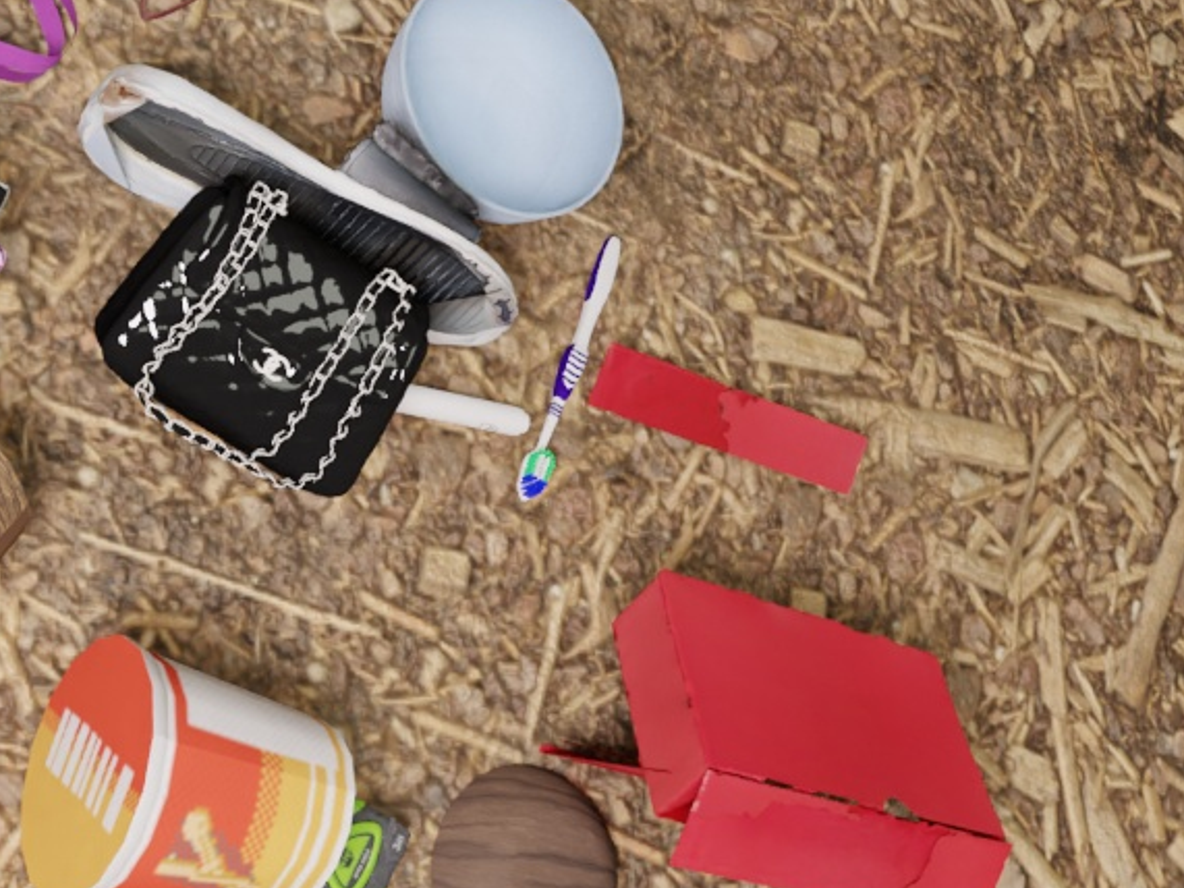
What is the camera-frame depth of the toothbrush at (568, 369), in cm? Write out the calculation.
Opposite edges: (621, 240), (524, 502)
True size across the view ≈ 16.7 cm
Size in pixels = √((621 − 524)² + (502 − 240)²) = 279 px
Focal length ≈ 1900 px
Distance from the camera = focal length × true size / size in pixels = 1900 × 16.7 / 279 = 113.7 cm
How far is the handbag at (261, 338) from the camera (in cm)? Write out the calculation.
Opposite edges: (139, 260), (386, 429)
True size across the view ≈ 15.3 cm
Size in pixels = √((386 − 139)² + (429 − 260)²) = 299 px
Distance from the camera = focal length × true size / size in pixels = 1900 × 15.3 / 299 = 97.2 cm
